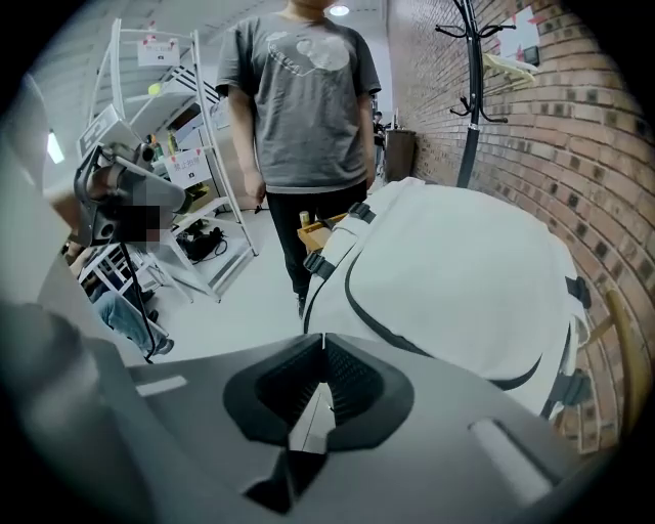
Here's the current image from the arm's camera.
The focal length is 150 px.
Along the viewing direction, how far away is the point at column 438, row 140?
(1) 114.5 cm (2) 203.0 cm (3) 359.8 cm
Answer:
(1)
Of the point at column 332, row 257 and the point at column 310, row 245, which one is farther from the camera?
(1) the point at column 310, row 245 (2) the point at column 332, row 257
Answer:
(1)
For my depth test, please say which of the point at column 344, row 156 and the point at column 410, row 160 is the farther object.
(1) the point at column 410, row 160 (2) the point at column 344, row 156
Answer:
(1)
